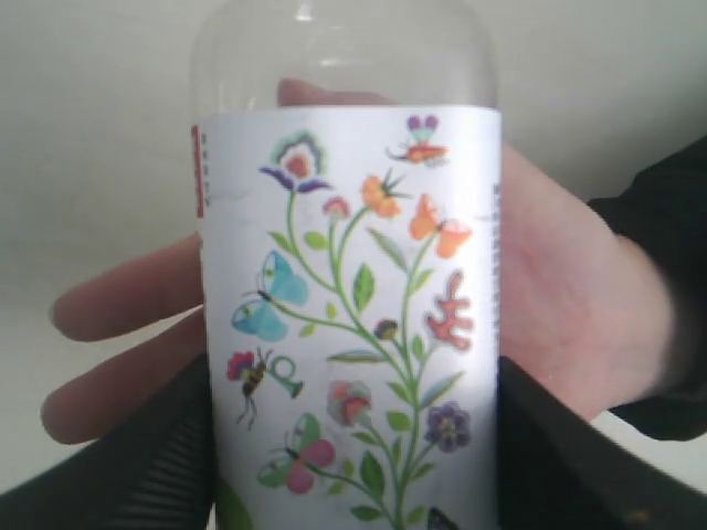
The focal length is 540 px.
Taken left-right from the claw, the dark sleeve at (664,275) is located 99 millimeters right.
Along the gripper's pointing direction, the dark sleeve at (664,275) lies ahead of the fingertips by 60 millimeters.
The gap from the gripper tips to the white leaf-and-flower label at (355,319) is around 36 millimeters.
